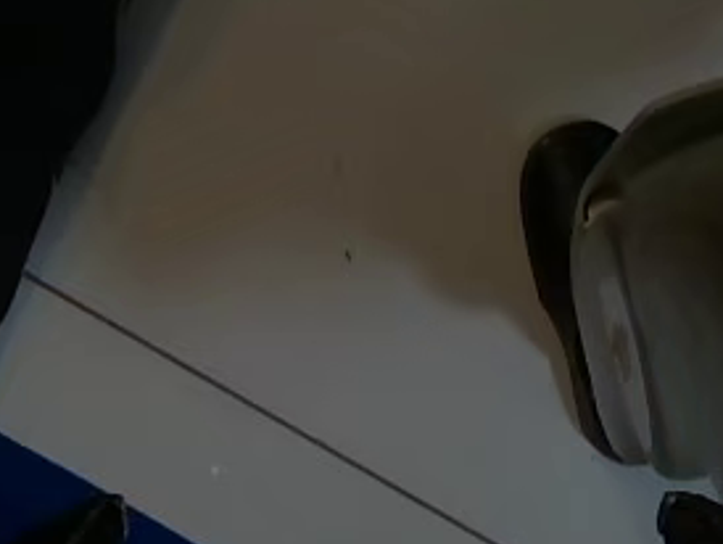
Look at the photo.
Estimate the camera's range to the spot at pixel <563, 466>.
About 610 mm from the camera.
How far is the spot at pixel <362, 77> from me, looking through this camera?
I'd say 569 mm.
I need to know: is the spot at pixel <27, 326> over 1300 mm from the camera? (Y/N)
N
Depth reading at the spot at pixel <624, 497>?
Around 614 mm.
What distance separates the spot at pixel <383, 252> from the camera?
Estimated at 586 mm.
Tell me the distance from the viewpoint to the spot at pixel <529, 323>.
Maybe 595 mm.
